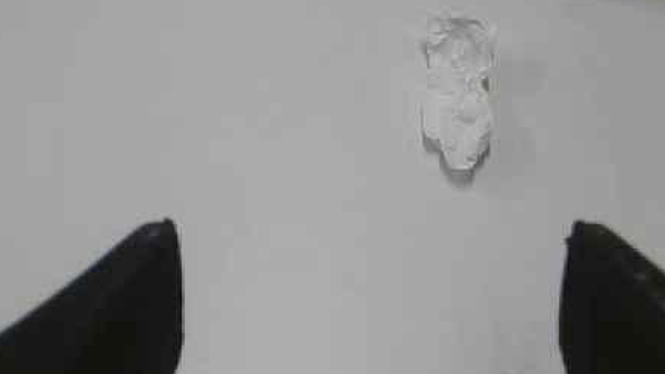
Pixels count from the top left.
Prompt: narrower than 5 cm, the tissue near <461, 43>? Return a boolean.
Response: true

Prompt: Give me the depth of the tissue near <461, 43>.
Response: around 42.0 cm

